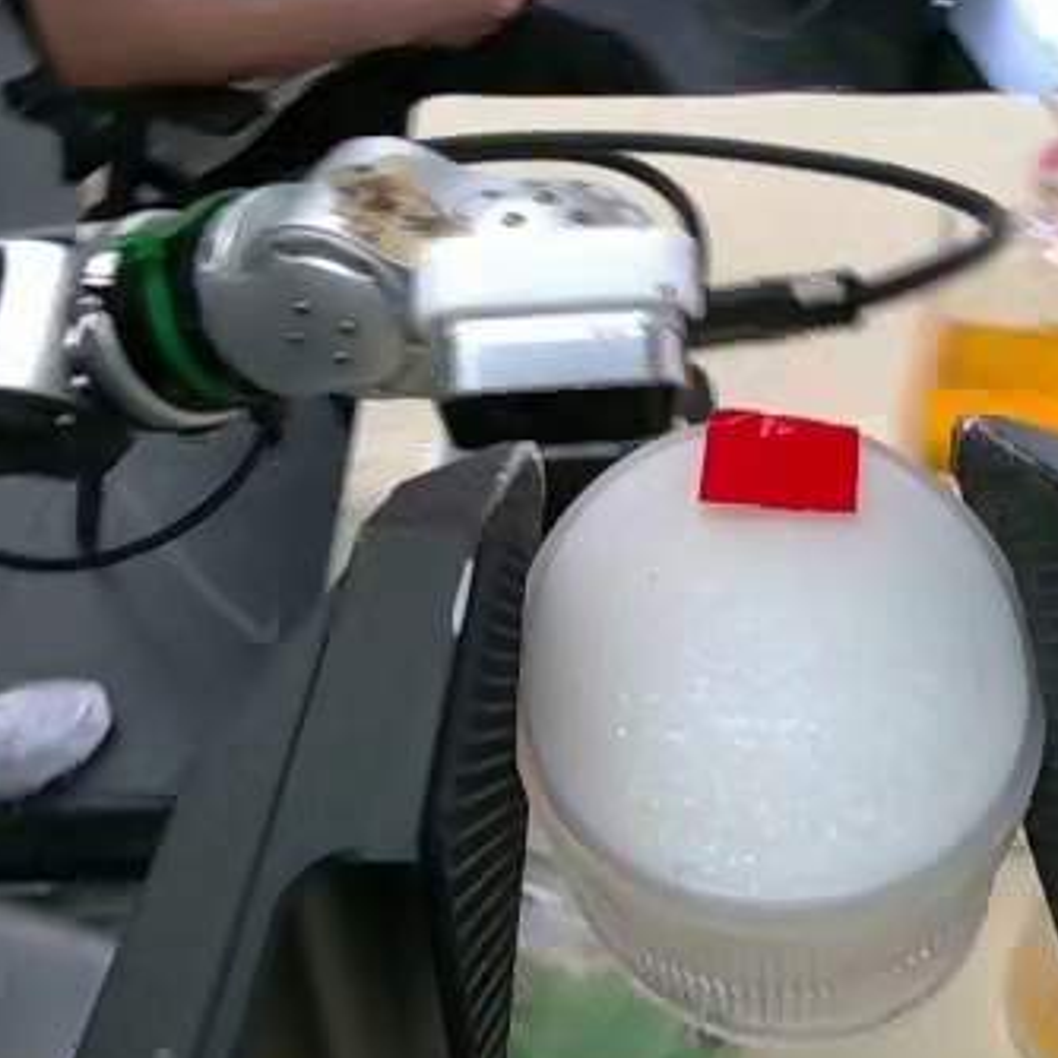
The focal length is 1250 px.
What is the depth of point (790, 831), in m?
0.08
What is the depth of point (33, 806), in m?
1.14
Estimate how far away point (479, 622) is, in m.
0.08
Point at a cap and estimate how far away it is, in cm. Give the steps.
Location: (777, 726)
Edge pixels: (780, 416), (780, 1040)
Span in the image = 1040 − 416 = 624 px
Real span ≈ 4.4 cm
Distance from the camera = focal length × real span / span in the image = 1250 × 4.4 / 624 = 8.8 cm
